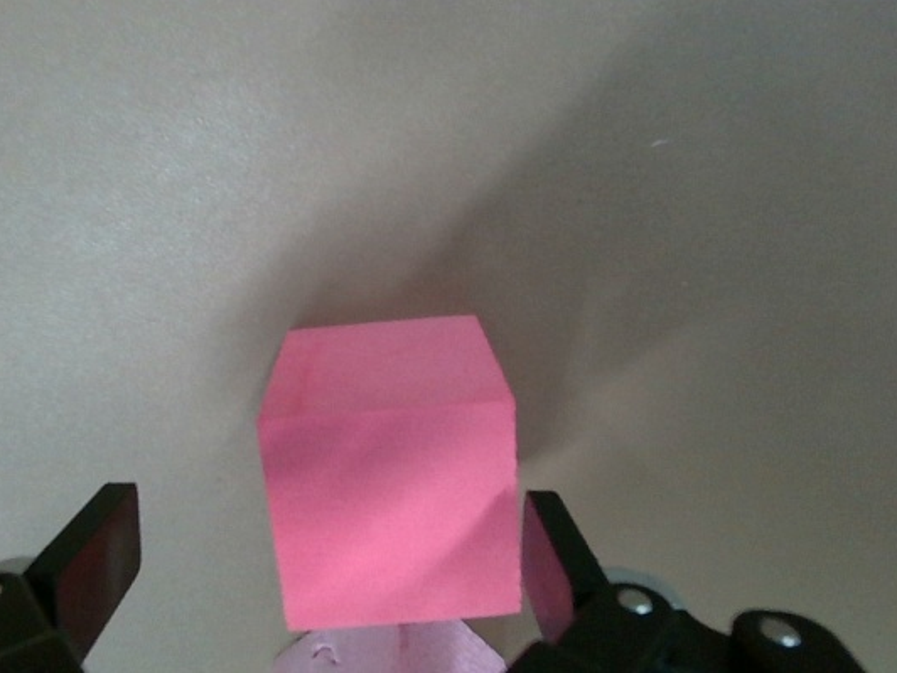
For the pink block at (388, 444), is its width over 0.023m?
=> yes
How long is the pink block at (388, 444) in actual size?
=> 0.081m, roughly.
